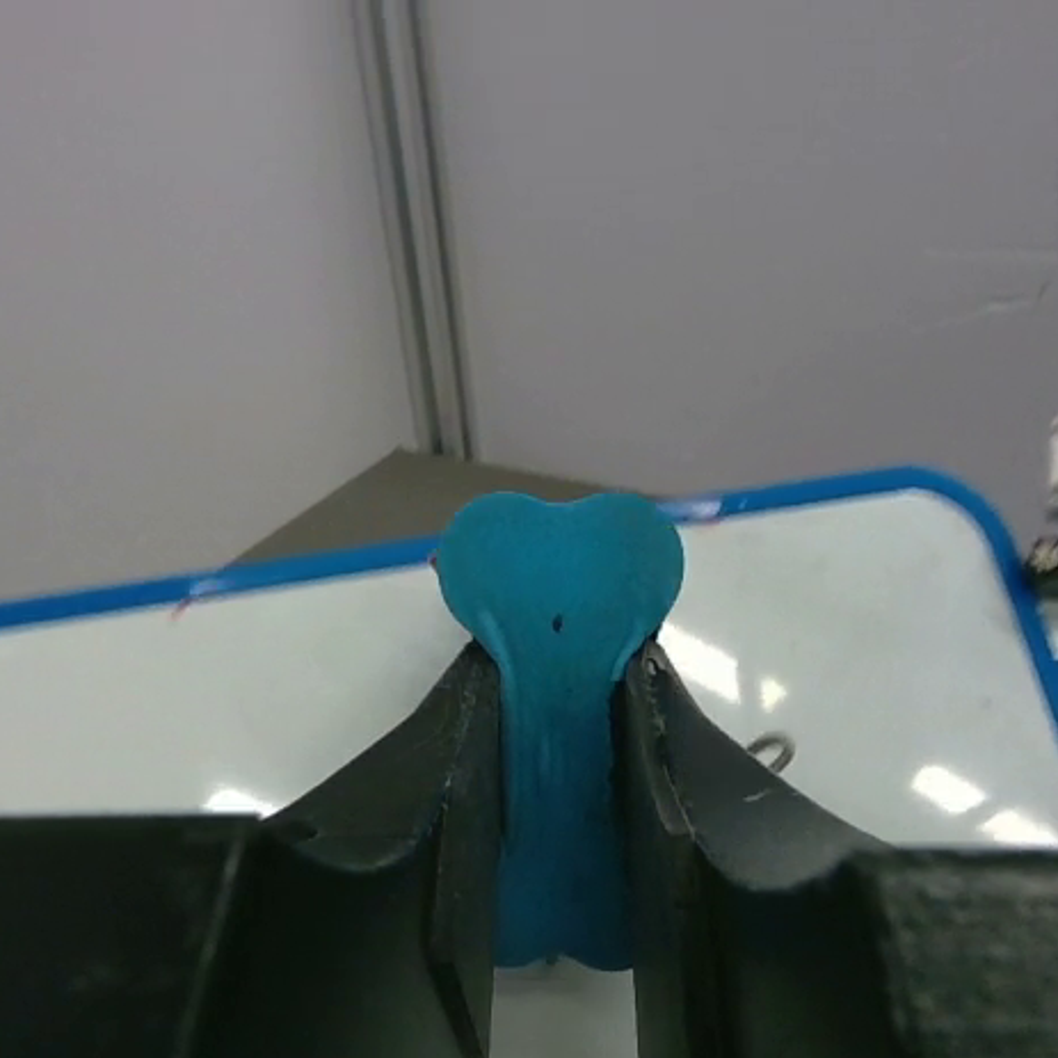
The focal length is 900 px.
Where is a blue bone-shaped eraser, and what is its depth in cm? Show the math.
Pixel: (563, 588)
Opposite edges: (559, 506), (559, 954)
Span in pixels = 954 - 506 = 448 px
True span ≈ 6.2 cm
Distance = focal length × true span / span in pixels = 900 × 6.2 / 448 = 12.5 cm
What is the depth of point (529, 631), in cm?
12.5
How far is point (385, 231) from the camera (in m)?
0.54
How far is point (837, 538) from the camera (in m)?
0.18
